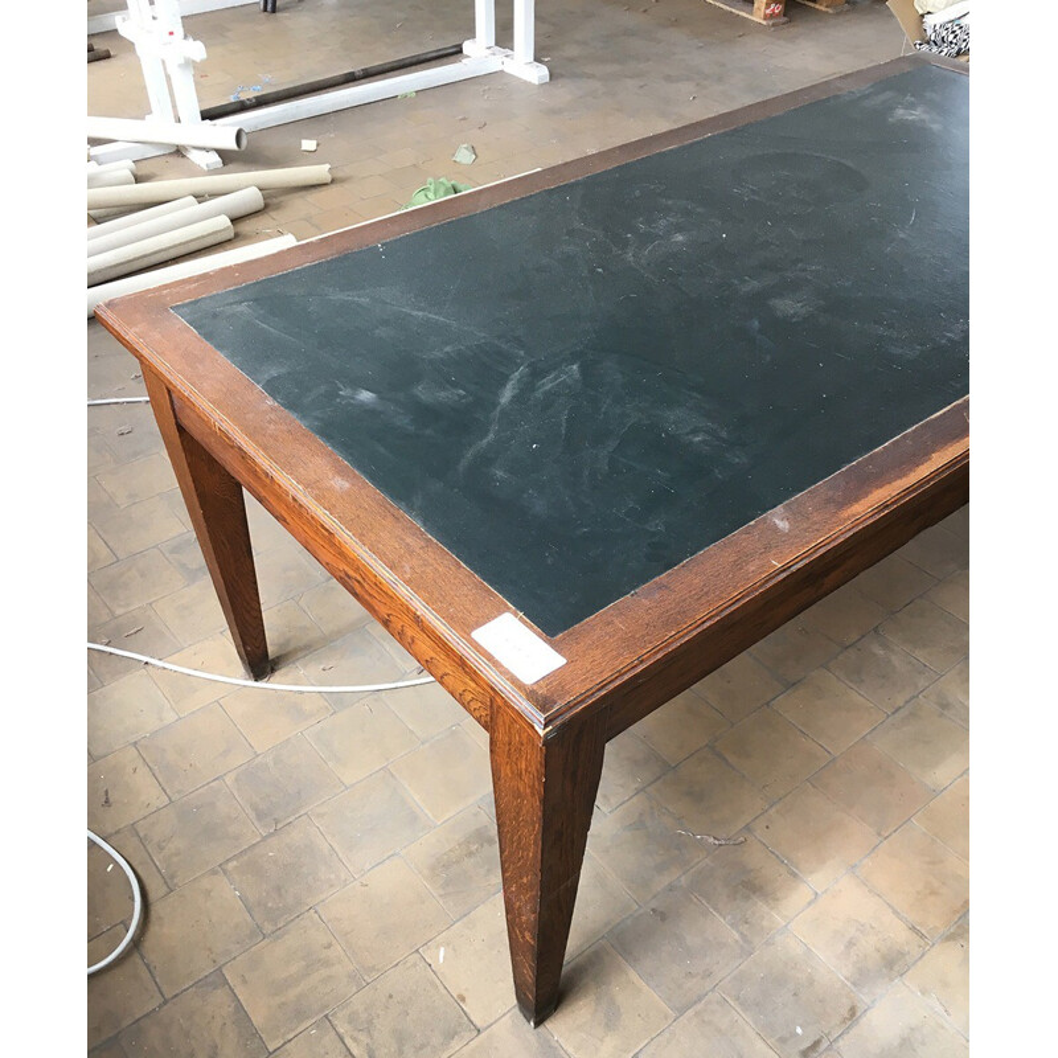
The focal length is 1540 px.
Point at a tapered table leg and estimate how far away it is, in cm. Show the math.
Location: (542, 843)
Edge pixels: (534, 1022), (556, 732)
Size in pixels = sqrt((556 - 534)^2 + (1022 - 732)^2) = 291 px
Physical size ≈ 52.0 cm
Distance = focal length * physical size / size in pixels = 1540 * 52.0 / 291 = 275.2 cm
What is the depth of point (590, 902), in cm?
334.6
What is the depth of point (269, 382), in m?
3.04
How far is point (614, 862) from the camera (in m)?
3.42
